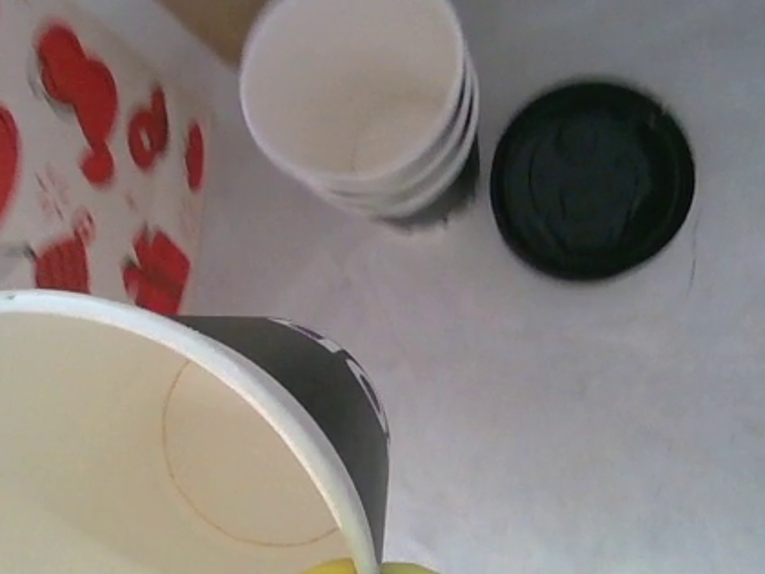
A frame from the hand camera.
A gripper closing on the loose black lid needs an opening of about nine centimetres.
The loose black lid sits thirty-four centimetres from the camera.
